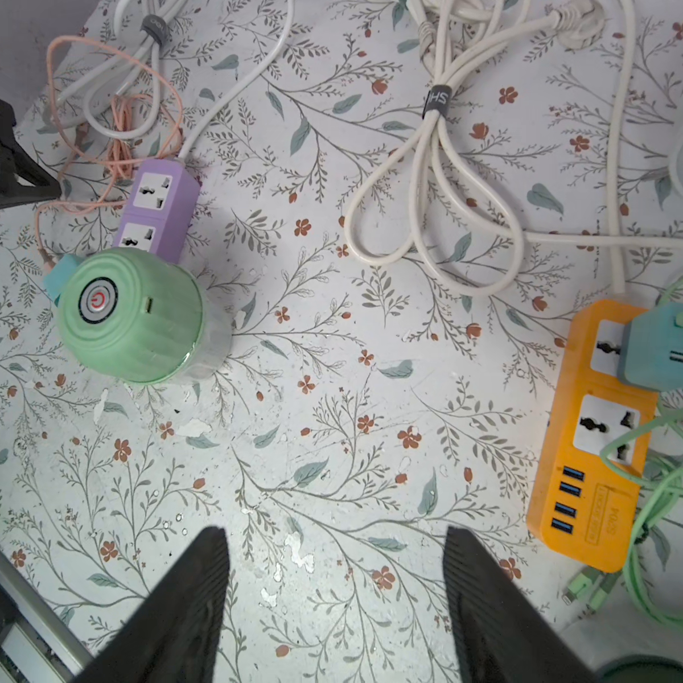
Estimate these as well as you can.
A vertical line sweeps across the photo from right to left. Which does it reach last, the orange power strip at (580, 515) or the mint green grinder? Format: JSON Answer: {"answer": "the mint green grinder"}
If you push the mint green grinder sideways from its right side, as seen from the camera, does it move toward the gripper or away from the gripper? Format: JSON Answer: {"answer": "away from the gripper"}
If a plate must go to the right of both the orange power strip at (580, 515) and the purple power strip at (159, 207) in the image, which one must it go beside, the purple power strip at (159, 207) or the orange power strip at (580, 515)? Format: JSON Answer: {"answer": "the orange power strip"}
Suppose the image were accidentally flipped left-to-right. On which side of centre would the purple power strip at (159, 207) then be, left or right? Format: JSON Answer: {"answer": "right"}
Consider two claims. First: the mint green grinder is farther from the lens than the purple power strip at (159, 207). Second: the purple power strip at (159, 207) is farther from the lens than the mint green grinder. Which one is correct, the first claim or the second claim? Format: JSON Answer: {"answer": "the second claim"}
